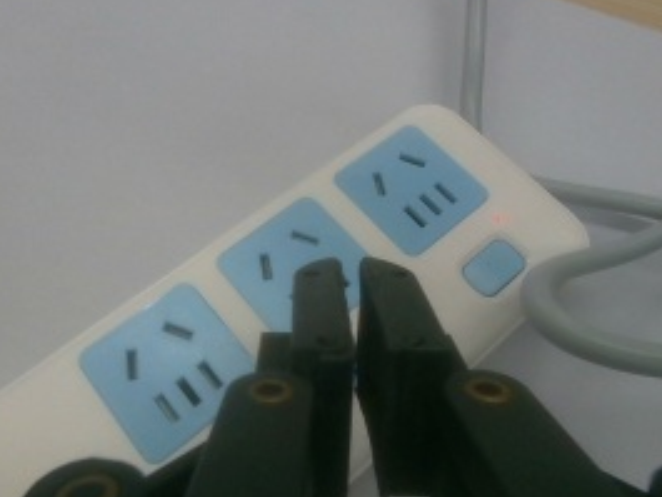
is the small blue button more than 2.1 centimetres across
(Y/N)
N

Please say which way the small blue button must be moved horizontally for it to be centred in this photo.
left

